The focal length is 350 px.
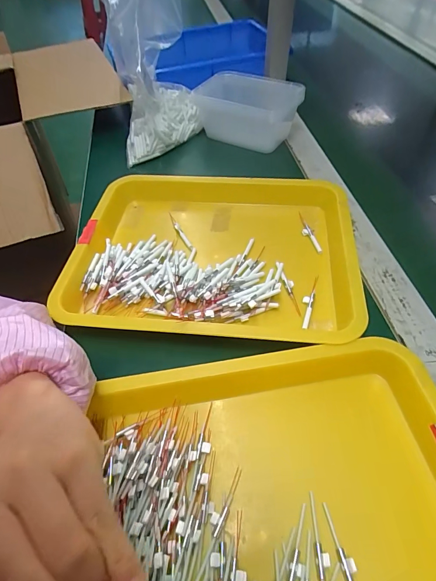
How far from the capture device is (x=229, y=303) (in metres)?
0.368

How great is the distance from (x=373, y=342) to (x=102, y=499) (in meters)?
0.257

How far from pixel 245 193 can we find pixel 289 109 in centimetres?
20.3

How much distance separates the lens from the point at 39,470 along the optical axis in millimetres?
149

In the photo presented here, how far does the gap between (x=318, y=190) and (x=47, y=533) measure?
1.501 feet

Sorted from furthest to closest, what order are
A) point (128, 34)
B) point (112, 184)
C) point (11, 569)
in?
point (128, 34) → point (112, 184) → point (11, 569)

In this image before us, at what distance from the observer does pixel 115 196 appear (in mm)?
500

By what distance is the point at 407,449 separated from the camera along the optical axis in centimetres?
27.5

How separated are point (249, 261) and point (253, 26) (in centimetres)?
80.3

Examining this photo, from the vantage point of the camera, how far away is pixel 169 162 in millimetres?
614

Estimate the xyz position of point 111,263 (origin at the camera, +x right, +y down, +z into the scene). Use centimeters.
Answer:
(-12.9, -3.3, 42.4)

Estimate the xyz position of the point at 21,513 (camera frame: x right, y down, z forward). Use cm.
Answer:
(-7.9, 9.0, 13.9)

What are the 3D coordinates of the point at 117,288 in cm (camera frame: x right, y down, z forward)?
(-11.5, -0.2, 39.6)

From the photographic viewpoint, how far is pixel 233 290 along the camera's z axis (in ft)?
1.281

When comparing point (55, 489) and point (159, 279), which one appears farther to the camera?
point (159, 279)

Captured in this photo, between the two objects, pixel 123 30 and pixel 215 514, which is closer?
pixel 215 514

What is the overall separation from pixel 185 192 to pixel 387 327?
325 millimetres

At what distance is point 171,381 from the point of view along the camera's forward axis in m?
0.311

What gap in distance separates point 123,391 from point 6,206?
44.9 centimetres

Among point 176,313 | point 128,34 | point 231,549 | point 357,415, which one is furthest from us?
point 128,34

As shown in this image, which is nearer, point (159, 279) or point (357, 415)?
point (357, 415)

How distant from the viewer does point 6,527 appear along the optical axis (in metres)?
0.136

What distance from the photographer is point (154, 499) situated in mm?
262
